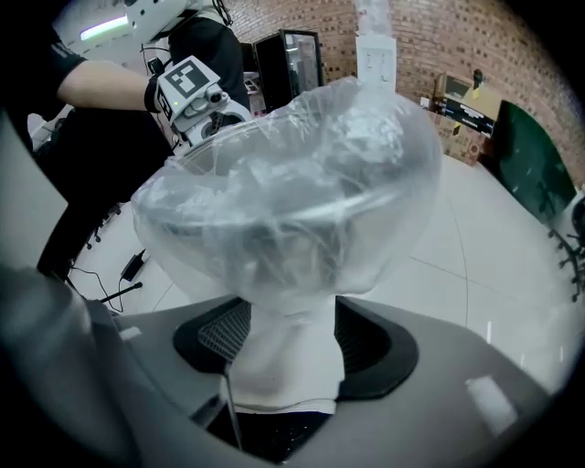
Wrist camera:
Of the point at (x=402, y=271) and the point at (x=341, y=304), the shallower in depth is the point at (x=341, y=304).
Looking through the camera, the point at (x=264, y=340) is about 0.24 m away.
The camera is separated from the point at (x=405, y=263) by 0.29 m.
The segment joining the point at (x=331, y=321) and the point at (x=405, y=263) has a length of 0.24 m.
